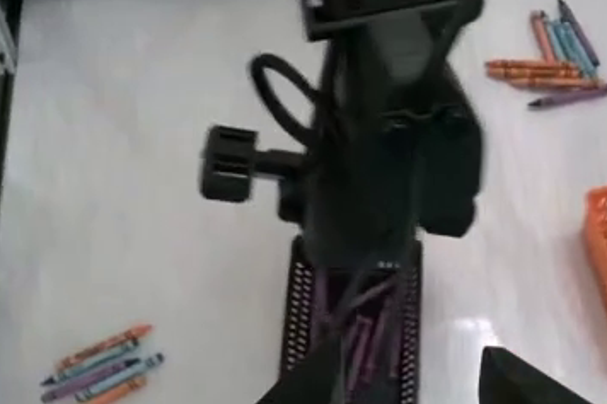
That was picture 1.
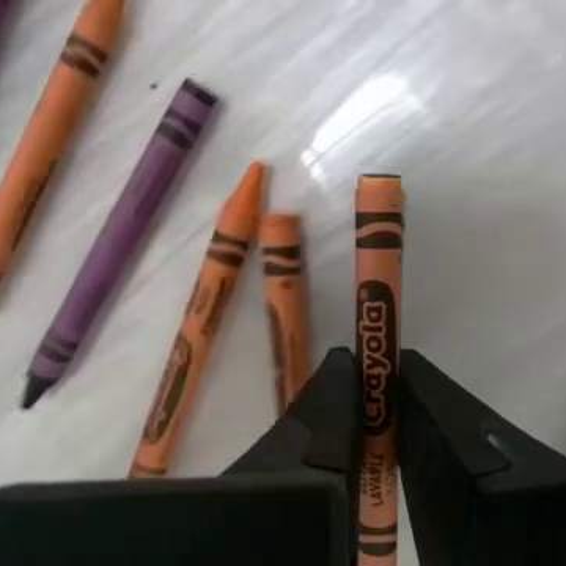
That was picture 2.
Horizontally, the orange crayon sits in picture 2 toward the right.
